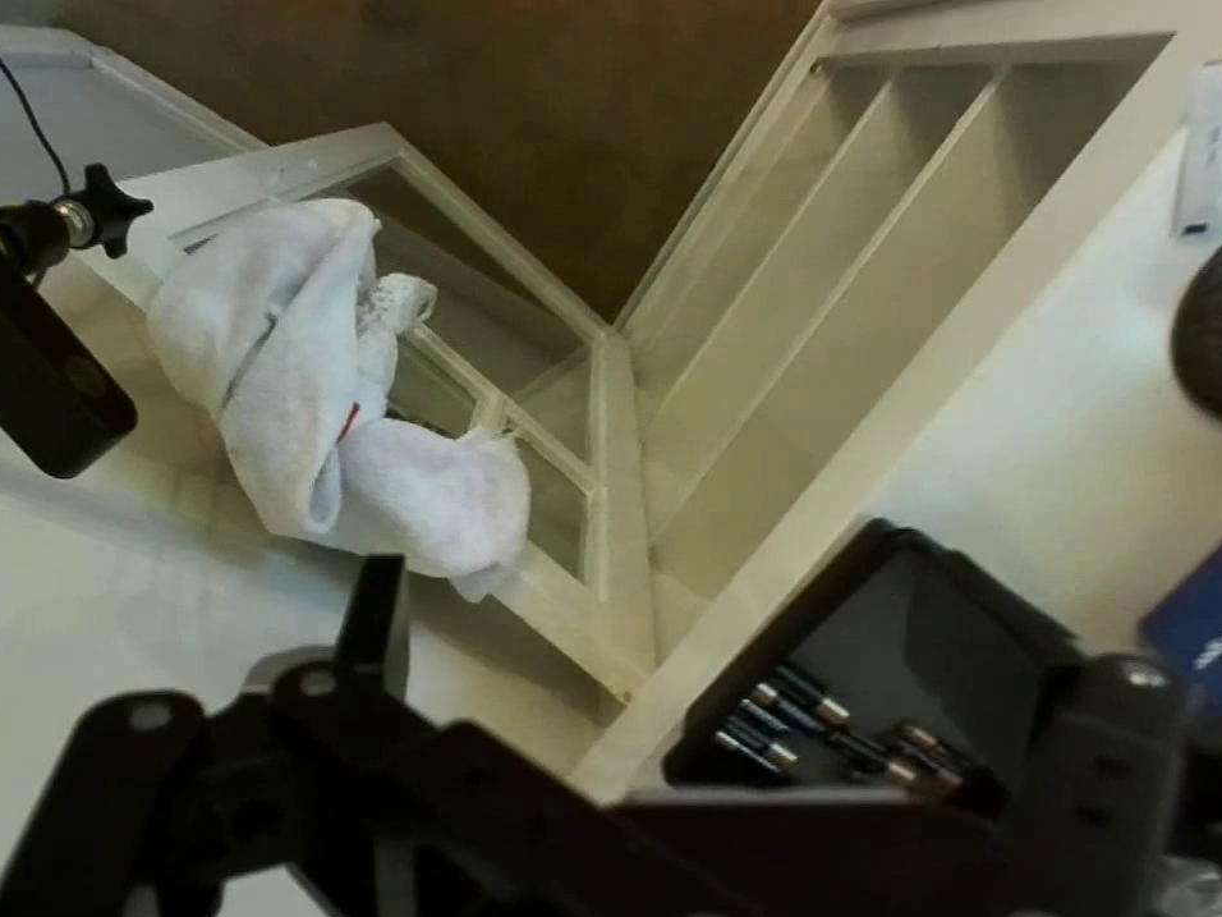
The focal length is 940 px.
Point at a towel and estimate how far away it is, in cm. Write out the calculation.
Position in the image: (280, 321)
Edges: (231, 224), (471, 597)
Size in the image = sqrt((471 - 231)**2 + (597 - 224)**2) = 444 px
True size ~ 28.3 cm
Distance = focal length * true size / size in the image = 940 * 28.3 / 444 = 59.9 cm
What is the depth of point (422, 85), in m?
1.40
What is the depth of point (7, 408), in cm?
34.4
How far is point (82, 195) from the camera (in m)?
0.43
